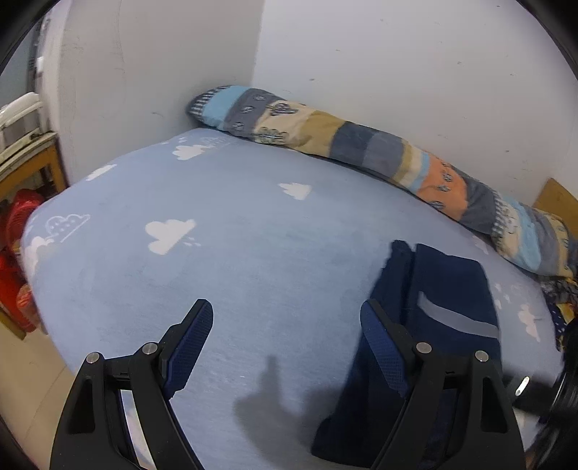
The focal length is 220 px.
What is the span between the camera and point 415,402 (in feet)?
0.140

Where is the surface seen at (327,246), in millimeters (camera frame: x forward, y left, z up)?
(378, -68, -8)

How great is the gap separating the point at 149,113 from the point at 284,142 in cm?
53.4

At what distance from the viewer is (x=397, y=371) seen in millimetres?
63

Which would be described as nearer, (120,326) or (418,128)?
(120,326)

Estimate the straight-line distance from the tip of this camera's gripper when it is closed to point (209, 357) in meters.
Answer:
0.147

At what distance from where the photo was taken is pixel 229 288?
11.14 inches

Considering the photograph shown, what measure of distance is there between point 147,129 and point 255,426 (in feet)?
2.999

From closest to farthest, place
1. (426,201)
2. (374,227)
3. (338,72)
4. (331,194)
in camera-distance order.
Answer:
(374,227) < (331,194) < (426,201) < (338,72)

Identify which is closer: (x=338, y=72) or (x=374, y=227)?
(x=374, y=227)

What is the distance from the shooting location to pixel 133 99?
20.37 inches

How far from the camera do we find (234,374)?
0.656ft

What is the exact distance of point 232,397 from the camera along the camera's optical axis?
180 mm

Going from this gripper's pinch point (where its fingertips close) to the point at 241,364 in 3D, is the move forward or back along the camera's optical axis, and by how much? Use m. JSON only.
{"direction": "forward", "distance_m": 0.080}

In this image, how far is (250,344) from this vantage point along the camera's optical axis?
0.230 metres

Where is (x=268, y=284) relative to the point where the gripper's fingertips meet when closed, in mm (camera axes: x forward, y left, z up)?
(169, 26, -24)

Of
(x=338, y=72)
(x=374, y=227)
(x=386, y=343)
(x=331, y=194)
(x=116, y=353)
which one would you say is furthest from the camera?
(x=338, y=72)

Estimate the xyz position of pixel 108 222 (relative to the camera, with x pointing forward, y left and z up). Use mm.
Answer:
(332, 352, 38)

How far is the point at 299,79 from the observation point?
98.5 cm

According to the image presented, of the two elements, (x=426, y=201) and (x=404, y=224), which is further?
(x=426, y=201)

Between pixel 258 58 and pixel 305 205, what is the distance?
3.706 ft

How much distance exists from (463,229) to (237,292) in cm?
68.9

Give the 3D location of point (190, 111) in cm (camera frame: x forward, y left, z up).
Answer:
(76.7, 41.4, 55.3)

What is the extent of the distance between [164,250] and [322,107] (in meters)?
1.110

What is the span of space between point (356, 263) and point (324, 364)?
18.3 cm

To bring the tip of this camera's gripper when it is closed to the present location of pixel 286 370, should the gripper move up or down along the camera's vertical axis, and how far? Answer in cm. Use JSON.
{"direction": "down", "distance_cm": 10.4}

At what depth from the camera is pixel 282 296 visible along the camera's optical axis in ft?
0.945
